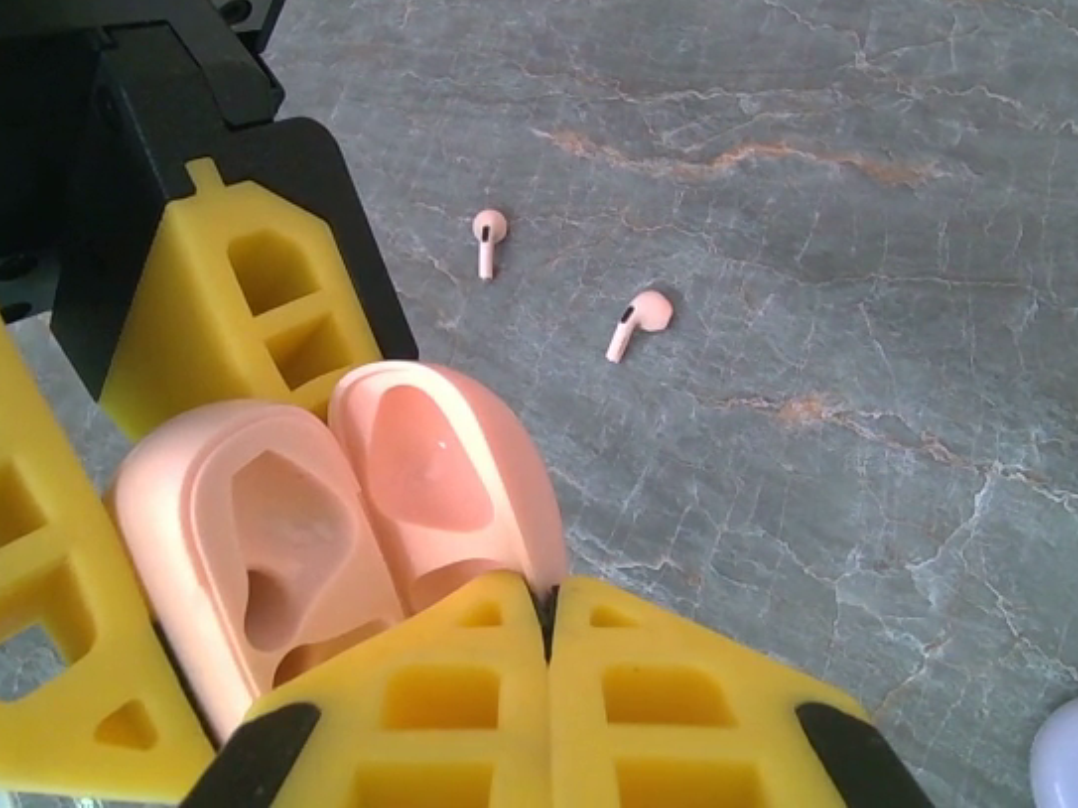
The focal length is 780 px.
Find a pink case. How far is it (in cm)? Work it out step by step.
Pixel: (278, 550)
Endpoints: (150, 600), (524, 430)
Size in pixels = √((524 - 150)² + (600 - 430)²) = 411 px
Physical size ≈ 4.2 cm
Depth = focal length × physical size / size in pixels = 780 × 4.2 / 411 = 8.0 cm
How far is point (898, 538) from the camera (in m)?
0.250
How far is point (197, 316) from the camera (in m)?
0.093
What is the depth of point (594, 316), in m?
0.323
